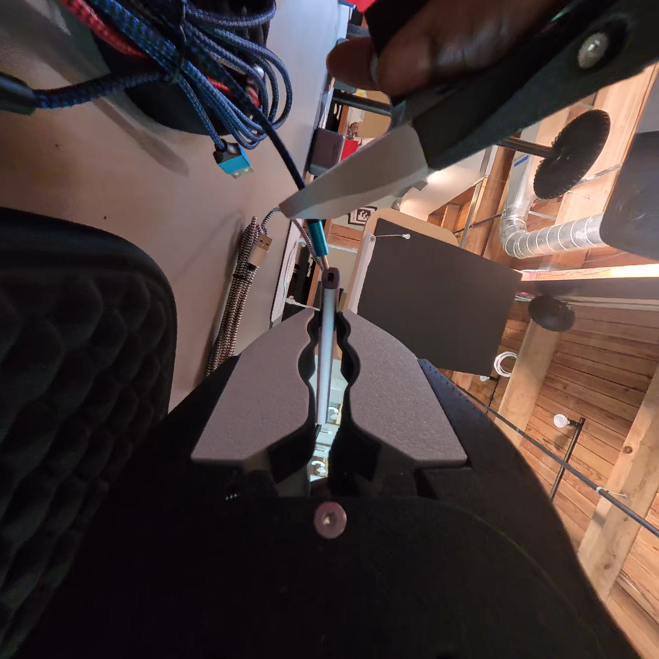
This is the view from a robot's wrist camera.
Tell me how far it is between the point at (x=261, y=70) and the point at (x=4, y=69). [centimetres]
8.5
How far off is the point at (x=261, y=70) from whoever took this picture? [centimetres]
11.6
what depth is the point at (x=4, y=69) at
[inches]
2.6
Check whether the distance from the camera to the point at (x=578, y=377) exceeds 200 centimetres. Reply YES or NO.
YES.
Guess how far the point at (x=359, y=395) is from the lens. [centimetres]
8.0
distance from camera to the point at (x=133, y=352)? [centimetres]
10.5
